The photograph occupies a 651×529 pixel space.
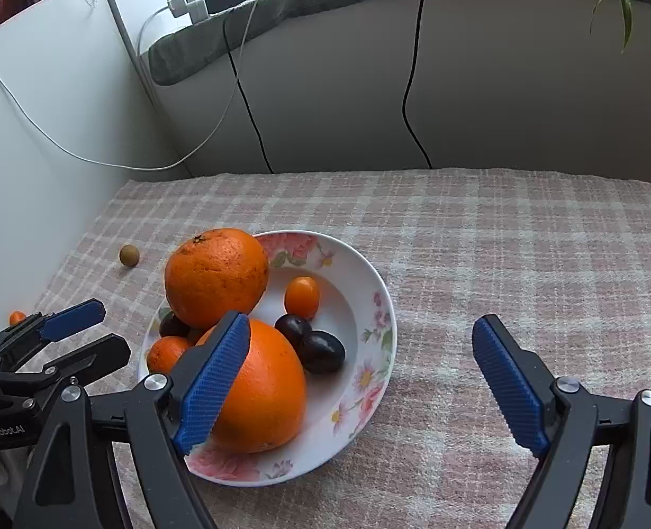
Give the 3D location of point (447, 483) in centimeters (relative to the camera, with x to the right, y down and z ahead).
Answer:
(5.8, 11.5, 13.1)

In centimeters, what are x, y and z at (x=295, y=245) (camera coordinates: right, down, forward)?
(-2.2, -1.3, 23.6)

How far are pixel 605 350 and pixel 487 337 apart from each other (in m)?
0.128

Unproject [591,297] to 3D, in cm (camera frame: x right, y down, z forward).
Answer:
(17.6, 2.8, 16.4)

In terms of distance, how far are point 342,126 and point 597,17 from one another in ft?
1.181

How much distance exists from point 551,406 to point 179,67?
1.946ft

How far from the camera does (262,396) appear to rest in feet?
0.443

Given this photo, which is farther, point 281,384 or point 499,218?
point 499,218

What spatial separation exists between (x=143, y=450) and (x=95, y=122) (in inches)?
22.94

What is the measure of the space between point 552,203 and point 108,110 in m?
0.657

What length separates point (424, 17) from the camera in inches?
10.40

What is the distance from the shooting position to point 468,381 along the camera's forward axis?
0.165m

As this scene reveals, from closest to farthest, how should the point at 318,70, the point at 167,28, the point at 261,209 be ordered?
the point at 261,209 → the point at 318,70 → the point at 167,28

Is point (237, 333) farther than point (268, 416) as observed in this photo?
No

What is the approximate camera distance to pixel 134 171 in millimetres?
521

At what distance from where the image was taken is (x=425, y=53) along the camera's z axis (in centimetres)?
29.6

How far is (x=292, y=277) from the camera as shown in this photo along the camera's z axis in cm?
23.4

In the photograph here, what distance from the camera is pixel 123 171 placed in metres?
0.500

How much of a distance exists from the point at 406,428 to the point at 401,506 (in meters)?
0.046

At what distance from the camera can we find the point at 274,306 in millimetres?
233

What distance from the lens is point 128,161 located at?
1.657 feet

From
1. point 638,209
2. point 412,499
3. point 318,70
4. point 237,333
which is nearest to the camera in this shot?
point 237,333

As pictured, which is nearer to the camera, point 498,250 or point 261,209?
point 498,250
